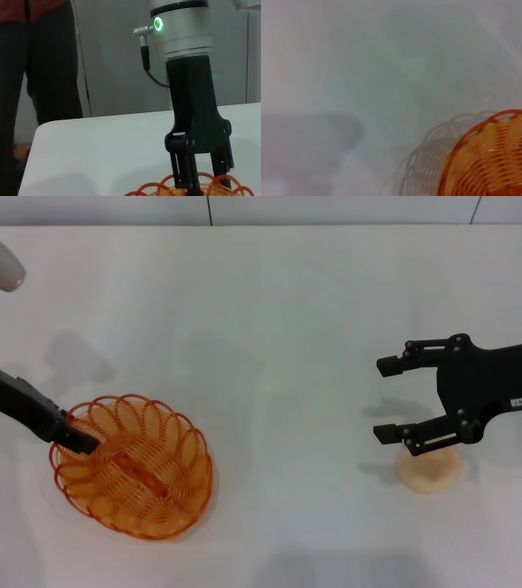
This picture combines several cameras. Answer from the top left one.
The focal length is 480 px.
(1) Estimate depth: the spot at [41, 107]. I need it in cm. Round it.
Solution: 141 cm
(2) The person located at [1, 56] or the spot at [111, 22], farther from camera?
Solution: the spot at [111, 22]
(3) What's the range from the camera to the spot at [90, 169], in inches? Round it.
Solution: 24 in
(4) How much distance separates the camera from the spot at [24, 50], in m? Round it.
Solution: 1.22 m
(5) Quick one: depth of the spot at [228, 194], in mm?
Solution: 464 mm
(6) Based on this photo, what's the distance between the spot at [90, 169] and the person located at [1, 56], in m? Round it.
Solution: 0.64 m
